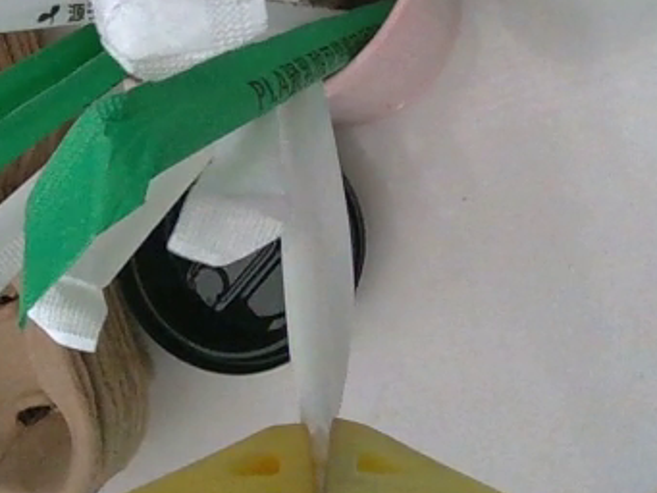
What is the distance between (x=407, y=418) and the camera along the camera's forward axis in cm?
30.1

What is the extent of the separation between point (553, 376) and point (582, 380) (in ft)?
0.03

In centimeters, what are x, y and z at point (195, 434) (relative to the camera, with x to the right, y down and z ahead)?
(-5.6, 7.9, 32.5)

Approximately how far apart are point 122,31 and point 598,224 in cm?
21.7

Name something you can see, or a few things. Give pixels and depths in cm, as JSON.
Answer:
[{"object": "round black lid", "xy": [226, 291], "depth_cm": 28.7}, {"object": "white paper-wrapped straw", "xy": [313, 253], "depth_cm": 10.6}]

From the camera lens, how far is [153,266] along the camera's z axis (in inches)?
11.16

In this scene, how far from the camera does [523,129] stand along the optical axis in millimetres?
276

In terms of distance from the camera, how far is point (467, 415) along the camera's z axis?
0.29 metres

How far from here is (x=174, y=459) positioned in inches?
12.95

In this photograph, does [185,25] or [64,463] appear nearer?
[185,25]

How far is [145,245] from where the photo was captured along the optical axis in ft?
0.92

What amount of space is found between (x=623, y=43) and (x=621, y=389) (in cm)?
12.4

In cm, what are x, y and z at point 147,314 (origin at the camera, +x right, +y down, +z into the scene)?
(-6.7, 2.5, 27.9)

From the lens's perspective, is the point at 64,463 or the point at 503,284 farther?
the point at 503,284

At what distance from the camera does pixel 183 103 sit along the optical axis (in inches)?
3.95

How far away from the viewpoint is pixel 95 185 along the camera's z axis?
0.293 ft

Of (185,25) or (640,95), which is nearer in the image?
(185,25)
